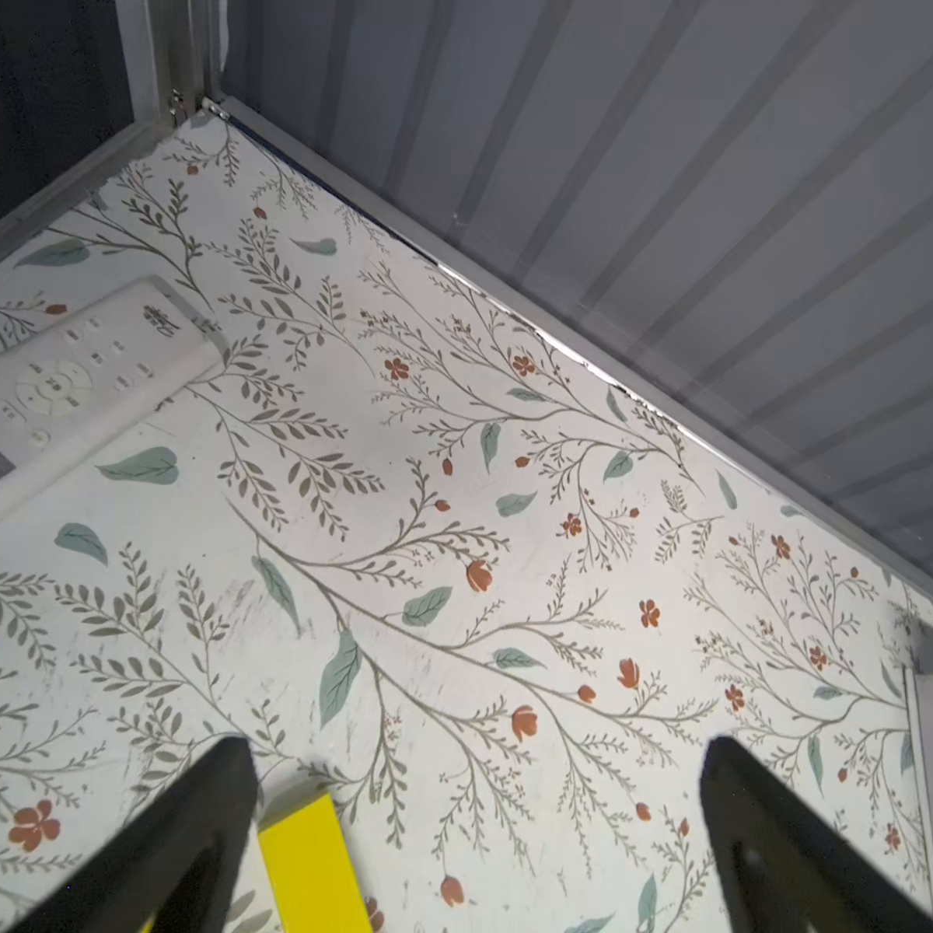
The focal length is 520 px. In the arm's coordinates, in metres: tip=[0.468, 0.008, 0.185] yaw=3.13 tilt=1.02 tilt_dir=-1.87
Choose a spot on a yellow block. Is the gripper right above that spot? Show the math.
Yellow block: at (307, 860)
Where the gripper would land: (319, 761)
Error right in the picture ≈ -0.003 m
Error up in the picture ≈ -0.032 m
Picture right, in the arm's axes = (cos(yaw), sin(yaw)) = (cos(3.13), sin(3.13)) = (-1.000, 0.012)
Picture up, in the arm's axes = (-sin(yaw), cos(yaw)) = (-0.012, -1.000)
Move = error right × picture right + error up × picture up = -0.003 × (-1.000, 0.012) + (-0.032) × (-0.012, -1.000) = (0.003, 0.032) m
Goal = tip + move = (0.468, 0.008) + (0.003, 0.032) = (0.471, 0.040) m
Length of the move = √(0.003² + 0.032²) = 0.032 m
Lined up (within 0.02 m)? 0.032 ≥ 0.02, so no
